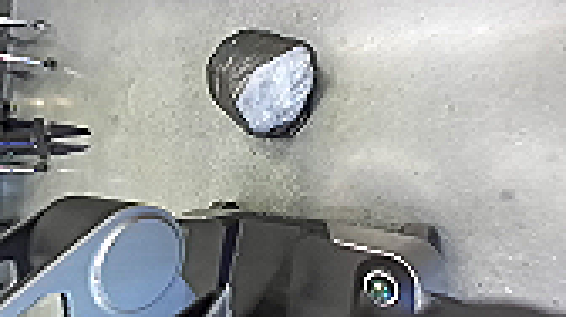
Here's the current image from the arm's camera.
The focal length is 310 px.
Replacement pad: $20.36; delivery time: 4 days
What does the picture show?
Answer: A dark, rounded object with a pale, silvery face sits on a gray surface near some robotic hardware.
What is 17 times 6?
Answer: It's 102.
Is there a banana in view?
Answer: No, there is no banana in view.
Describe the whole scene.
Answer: A dark, rounded object with a pale, silvery face rests on a mottled gray surface. Black and silver mechanical parts run along the bottom, and some thin dark parts poke in from the left edge.
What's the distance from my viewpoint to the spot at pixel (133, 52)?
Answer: 1.47 m or so.
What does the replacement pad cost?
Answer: The replacement pad costs $20.36.
